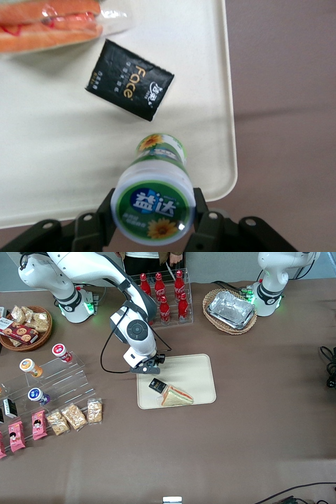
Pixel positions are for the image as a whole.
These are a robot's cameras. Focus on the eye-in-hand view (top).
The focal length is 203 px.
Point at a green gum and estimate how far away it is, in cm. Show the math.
Position in the image: (154, 207)
Edges: (110, 200), (190, 182)
Size in pixels = √((190 - 110)² + (200 - 182)²) = 82 px
Actual size ≈ 5.0 cm
Depth = focal length · actual size / size in pixels = 203 · 5.0 / 82 = 12.4 cm
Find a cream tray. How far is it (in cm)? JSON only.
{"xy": [47, 173], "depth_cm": 25.1}
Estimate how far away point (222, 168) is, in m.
0.249
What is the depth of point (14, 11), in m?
0.124
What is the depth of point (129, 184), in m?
0.119
